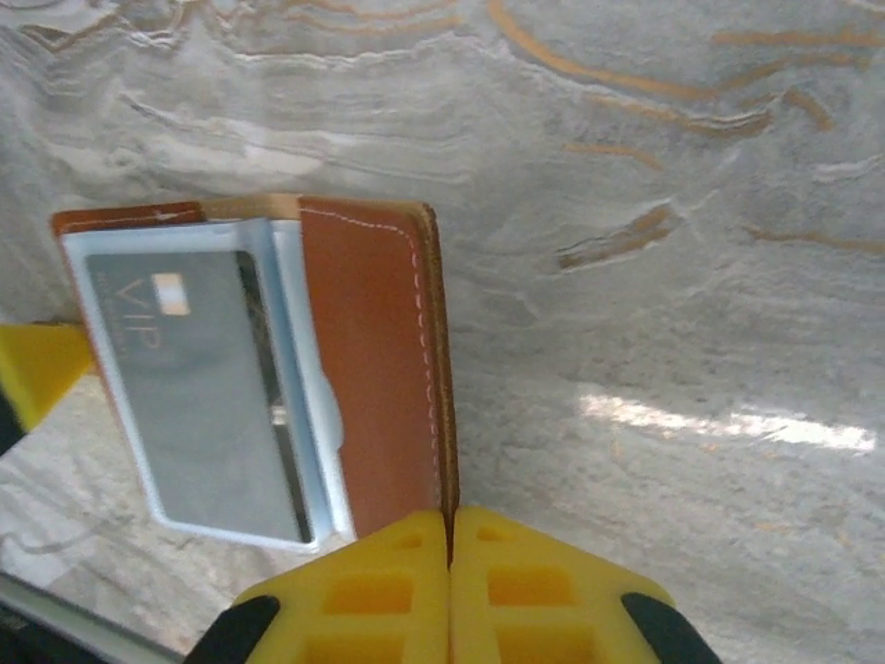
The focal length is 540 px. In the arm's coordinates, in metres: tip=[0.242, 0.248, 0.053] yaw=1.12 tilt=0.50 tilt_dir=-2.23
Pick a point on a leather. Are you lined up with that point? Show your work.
Leather: pixel (374, 266)
Spot straight below the gripper: (530, 430)
Offset right in the picture ≈ -0.026 m
Offset up in the picture ≈ 0.041 m
Picture right, in the arm's axes = (cos(yaw), sin(yaw)) = (cos(1.12), sin(1.12)) = (0.436, 0.900)
Picture up, in the arm's axes = (-sin(yaw), cos(yaw)) = (-0.900, 0.436)
Move = offset right × picture right + offset up × picture up = -0.026 × (0.436, 0.900) + 0.041 × (-0.900, 0.436) = (-0.048, -0.006) m
Target = tip + move = (0.242, 0.248) + (-0.048, -0.006) = (0.194, 0.242) m
Length of the move = √((-0.048)² + (-0.006)²) = 0.048 m
Lined up (within 0.02 m)? 0.048 ≥ 0.02, so no
